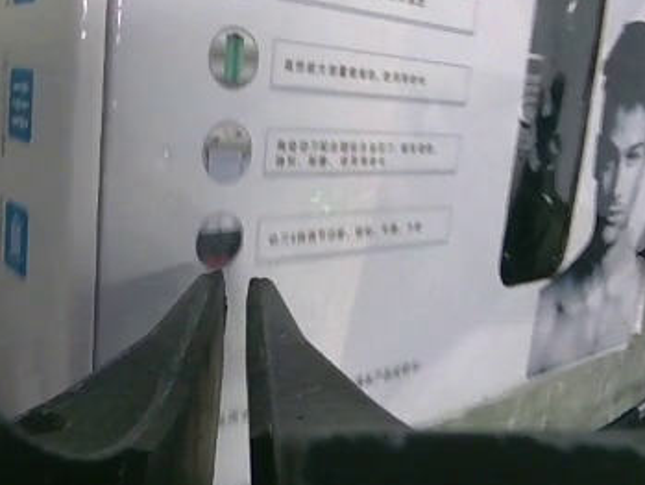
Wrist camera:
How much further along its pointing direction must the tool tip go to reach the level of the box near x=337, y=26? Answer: 6.1 cm
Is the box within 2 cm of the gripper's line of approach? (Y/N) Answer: N
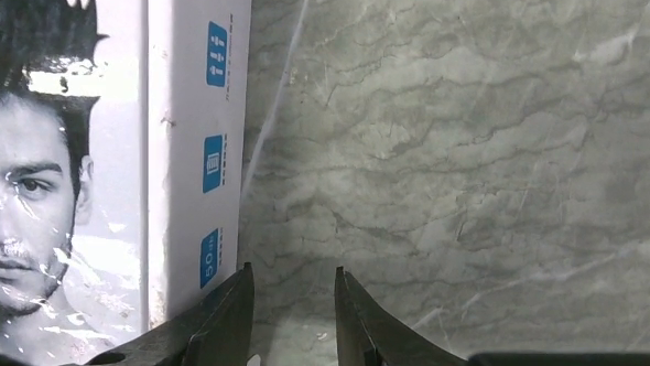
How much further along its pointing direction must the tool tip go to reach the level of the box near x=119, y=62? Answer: 0.6 cm
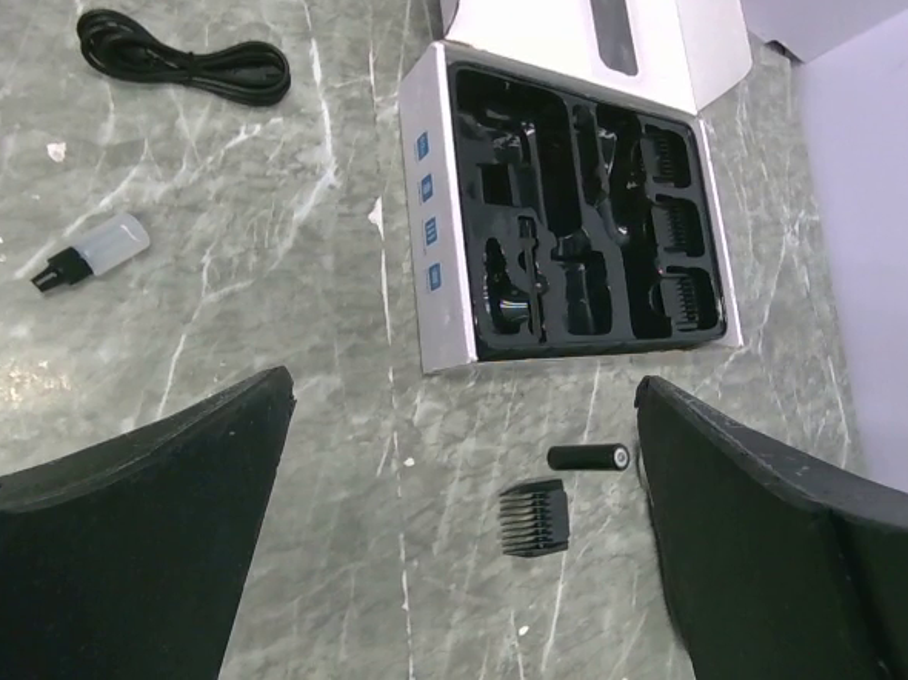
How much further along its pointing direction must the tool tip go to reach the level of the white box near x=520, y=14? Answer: 35.5 cm
